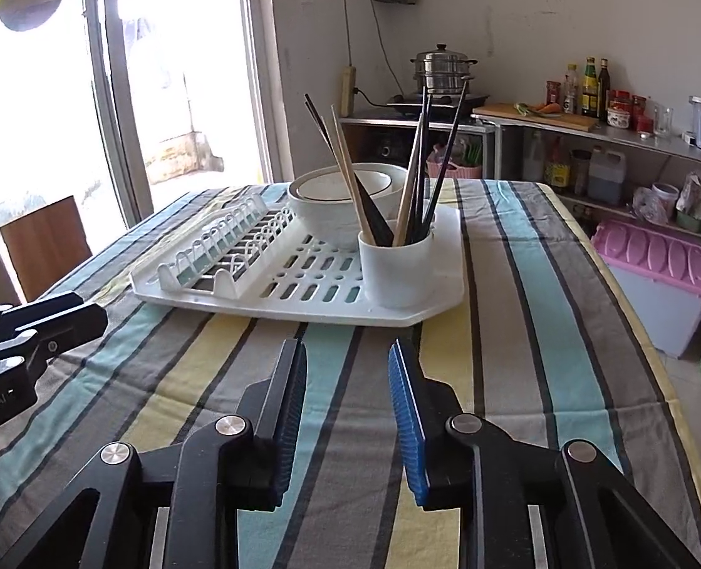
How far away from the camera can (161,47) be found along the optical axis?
7.836 feet

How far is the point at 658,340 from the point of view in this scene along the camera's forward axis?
1058mm

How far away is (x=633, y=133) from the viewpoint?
1040 millimetres

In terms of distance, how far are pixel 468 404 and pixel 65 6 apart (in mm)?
1517

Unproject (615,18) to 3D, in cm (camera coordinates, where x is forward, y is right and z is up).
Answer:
(99.4, 109.0, 104.4)

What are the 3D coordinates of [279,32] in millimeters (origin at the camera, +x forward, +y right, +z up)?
(1271, -282, 990)

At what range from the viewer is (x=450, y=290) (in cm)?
35.0

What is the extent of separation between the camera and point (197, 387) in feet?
0.959

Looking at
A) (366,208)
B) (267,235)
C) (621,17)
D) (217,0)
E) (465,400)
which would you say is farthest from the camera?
(217,0)

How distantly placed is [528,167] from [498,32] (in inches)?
25.63

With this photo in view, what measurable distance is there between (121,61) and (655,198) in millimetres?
2013

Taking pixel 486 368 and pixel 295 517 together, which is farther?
pixel 486 368

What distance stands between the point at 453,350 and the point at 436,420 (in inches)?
9.27

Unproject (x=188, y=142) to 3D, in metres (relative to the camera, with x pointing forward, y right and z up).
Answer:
(3.379, -1.604, 1.381)

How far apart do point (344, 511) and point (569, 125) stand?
4.157 feet

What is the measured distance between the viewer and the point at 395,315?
0.332m

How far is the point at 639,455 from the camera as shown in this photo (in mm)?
188

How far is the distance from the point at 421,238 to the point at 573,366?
17.7 centimetres

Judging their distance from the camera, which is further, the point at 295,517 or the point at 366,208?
the point at 366,208

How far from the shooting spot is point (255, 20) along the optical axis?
1254 millimetres

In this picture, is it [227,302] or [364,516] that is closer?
[364,516]

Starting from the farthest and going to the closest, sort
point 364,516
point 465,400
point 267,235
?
point 267,235, point 465,400, point 364,516

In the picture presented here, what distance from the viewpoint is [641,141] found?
3.007 feet
